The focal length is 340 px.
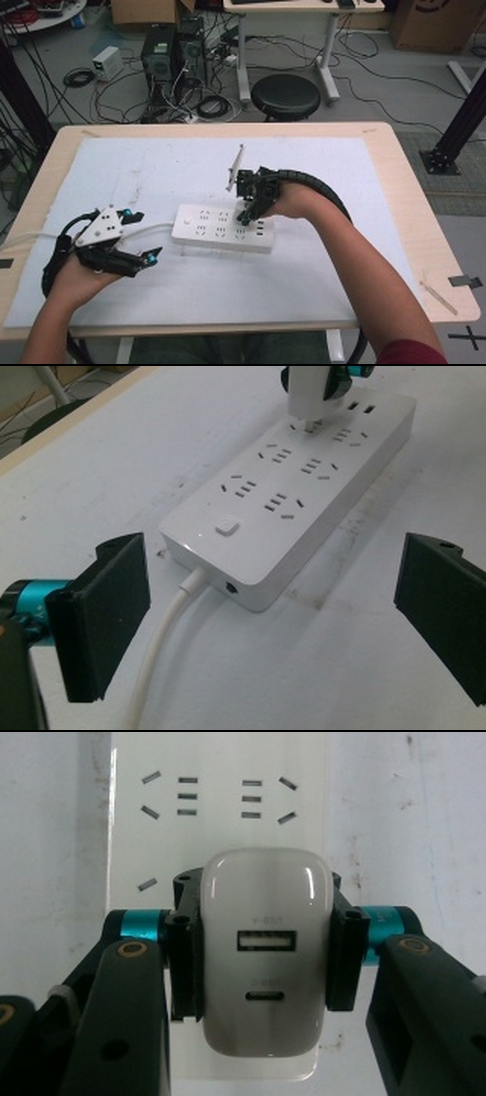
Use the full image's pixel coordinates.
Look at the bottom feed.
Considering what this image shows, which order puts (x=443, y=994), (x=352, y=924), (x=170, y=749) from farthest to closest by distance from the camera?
(x=170, y=749)
(x=352, y=924)
(x=443, y=994)

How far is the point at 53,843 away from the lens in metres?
0.154

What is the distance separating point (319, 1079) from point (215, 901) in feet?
0.402

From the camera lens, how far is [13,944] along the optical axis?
15.3 centimetres

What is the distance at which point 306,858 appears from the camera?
9.0cm

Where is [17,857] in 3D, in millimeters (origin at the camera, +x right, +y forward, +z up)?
(-107, 153, 27)

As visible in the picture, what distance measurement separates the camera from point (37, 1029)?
0.055 metres

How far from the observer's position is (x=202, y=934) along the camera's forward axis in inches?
3.57

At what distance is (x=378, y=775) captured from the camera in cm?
16.6

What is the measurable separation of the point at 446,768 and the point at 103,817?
169mm

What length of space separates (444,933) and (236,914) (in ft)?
0.425

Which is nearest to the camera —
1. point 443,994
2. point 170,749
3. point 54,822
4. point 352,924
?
point 443,994

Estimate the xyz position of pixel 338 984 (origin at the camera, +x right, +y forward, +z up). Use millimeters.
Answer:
(25, 91, -19)

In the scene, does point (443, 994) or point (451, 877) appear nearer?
point (443, 994)

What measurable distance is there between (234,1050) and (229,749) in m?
0.110

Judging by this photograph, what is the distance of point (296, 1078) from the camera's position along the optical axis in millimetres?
134

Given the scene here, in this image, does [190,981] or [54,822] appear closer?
[190,981]

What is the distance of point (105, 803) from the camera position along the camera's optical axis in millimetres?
156

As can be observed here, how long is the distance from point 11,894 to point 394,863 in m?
0.185

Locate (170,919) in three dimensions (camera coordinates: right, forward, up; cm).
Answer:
(-1.8, 8.4, -0.1)

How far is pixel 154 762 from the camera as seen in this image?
12.9cm

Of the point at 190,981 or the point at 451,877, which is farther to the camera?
the point at 451,877

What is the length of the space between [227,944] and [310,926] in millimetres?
23
